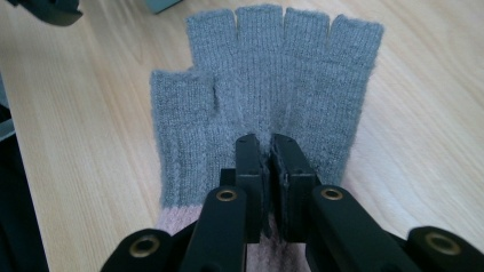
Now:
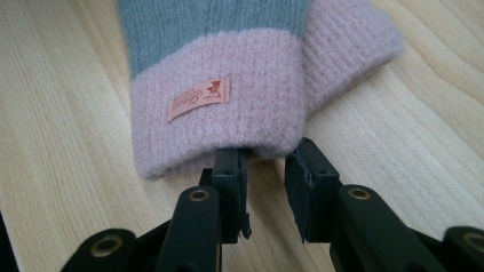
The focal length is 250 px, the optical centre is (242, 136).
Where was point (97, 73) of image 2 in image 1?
[133, 188]
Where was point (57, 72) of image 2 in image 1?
[102, 182]
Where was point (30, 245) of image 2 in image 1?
out of view
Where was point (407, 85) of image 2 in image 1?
hidden
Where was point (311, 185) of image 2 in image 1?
on the gripper
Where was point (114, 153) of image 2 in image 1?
hidden
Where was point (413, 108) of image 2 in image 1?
hidden
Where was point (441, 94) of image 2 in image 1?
hidden
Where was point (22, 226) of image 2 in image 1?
out of view
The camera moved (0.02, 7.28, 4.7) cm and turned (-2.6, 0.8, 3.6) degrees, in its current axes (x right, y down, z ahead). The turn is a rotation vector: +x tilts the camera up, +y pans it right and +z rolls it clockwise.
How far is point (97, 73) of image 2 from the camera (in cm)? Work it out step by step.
Same point in image 1: (133, 188)
Lens distortion: small
With the camera's turn undone = (133, 188) rotated by (2.6, -0.8, -3.6) degrees = (133, 183)
Disparity in y = 183 - 73 = 110 px
Pixels from centre = 183 - 136 = 47 px
Depth = (focal length × move down - pixels from centre × move ahead) / disparity = (250 × 7.28 - 47 × 4.7) / 110 = (1820 - 220.9) / 110 = 1599.1 / 110 = 14.5 cm
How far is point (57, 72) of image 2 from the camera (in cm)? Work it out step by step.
Same point in image 1: (102, 182)
Lens distortion: small
With the camera's turn undone = (102, 182) rotated by (2.6, -0.8, -3.6) degrees = (101, 179)
Disparity in y = 179 - 72 = 107 px
Pixels from centre = 179 - 136 = 43 px
Depth = (focal length × move down - pixels from centre × move ahead) / disparity = (250 × 7.28 - 43 × 4.7) / 107 = (1820 - 202.1) / 107 = 1617.9 / 107 = 15.1 cm
